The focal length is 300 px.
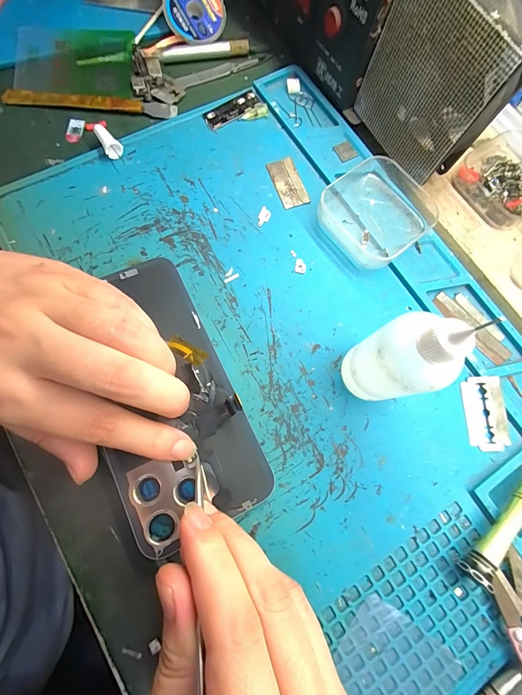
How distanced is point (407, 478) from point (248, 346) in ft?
0.388

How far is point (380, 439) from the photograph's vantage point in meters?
0.175

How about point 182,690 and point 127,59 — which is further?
point 127,59

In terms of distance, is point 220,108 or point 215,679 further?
point 220,108

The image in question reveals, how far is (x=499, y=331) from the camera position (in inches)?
7.60

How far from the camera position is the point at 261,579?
0.386 ft

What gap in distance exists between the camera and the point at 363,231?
0.654ft

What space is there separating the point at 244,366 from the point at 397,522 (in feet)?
0.394

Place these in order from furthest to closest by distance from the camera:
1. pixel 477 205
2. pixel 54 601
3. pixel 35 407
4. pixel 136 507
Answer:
pixel 54 601 → pixel 477 205 → pixel 136 507 → pixel 35 407

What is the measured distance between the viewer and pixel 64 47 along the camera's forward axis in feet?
0.729

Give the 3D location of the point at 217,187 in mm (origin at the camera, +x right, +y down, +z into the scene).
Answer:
(-30, -111, 209)

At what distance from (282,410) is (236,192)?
15.1 centimetres

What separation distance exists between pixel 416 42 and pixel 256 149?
0.344ft

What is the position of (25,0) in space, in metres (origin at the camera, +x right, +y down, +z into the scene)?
(-0.180, -0.265, 0.231)

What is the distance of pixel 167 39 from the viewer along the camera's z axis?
0.223m

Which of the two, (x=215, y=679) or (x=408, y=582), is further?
(x=408, y=582)

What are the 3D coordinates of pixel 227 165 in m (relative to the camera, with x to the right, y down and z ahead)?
(-0.024, -0.129, 0.213)

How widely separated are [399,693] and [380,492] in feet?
0.293

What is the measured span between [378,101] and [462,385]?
0.635ft

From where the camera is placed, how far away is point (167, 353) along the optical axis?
0.470ft

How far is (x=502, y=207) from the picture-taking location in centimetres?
21.7

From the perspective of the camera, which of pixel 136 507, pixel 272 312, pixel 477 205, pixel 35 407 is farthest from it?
pixel 477 205

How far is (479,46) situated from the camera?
0.145 metres
